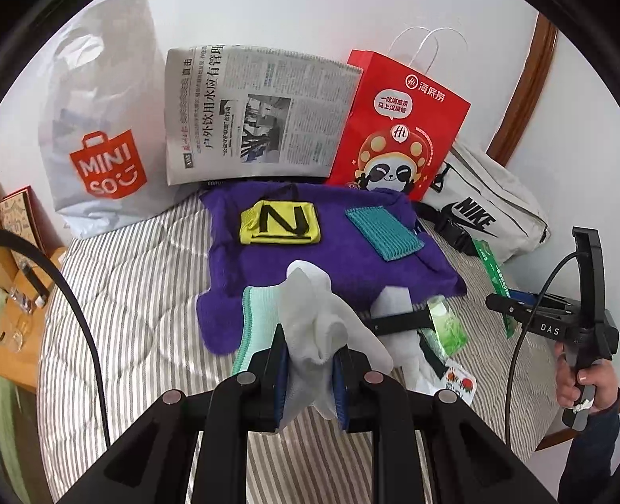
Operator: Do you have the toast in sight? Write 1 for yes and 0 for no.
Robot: 0
Operator: Give a pixel on the striped bed, and its distance along the optical axis in cm.
Robot: [126, 296], 22.1 cm
Operator: Estimate the distance between the camera and pixel [468, 359]. [cm]
Robot: 26.9 cm.
Operator: How much distance separates the camera from pixel [448, 188], in cm?
Robot: 43.9 cm.
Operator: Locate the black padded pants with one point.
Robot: No black padded pants in this image.
